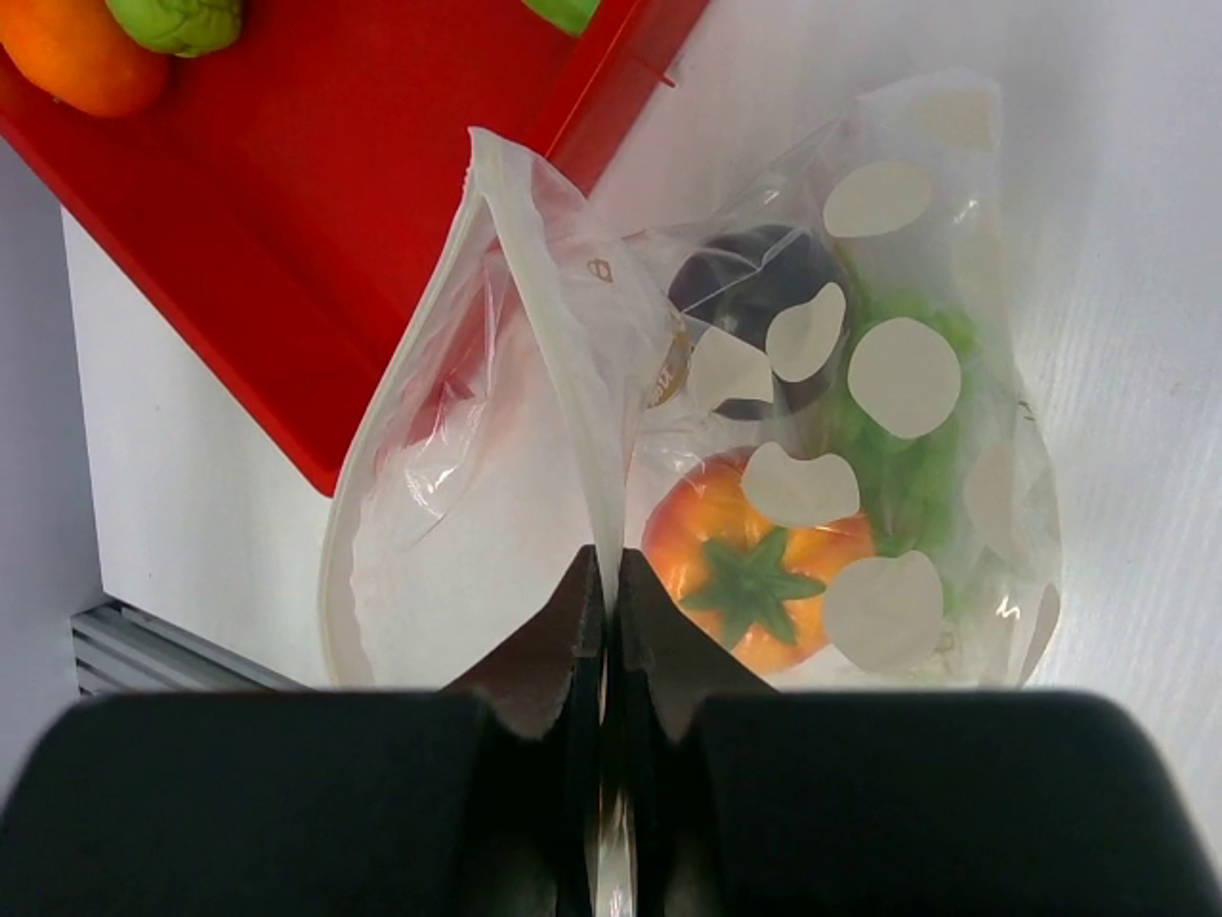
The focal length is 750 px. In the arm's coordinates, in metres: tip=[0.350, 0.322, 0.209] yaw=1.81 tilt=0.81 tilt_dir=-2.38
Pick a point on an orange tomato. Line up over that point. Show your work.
Orange tomato: at (65, 46)
Going straight down, the gripper lands at: (830, 433)
Offset right in the picture ≈ -0.382 m
Offset up in the picture ≈ 0.191 m
Picture right, in the arm's axes = (cos(yaw), sin(yaw)) = (cos(1.81), sin(1.81)) = (-0.237, 0.972)
Picture up, in the arm's axes = (-sin(yaw), cos(yaw)) = (-0.972, -0.237)
Move = offset right * picture right + offset up * picture up = -0.382 * (-0.237, 0.972) + 0.191 * (-0.972, -0.237) = (-0.095, -0.417) m
Goal = tip + move = (0.350, 0.322) + (-0.095, -0.417) = (0.255, -0.095) m
Length of the move = sqrt((-0.095)^2 + (-0.417)^2) = 0.428 m
Lined up before the move (within 0.02 m)? 0.428 >= 0.02, so no
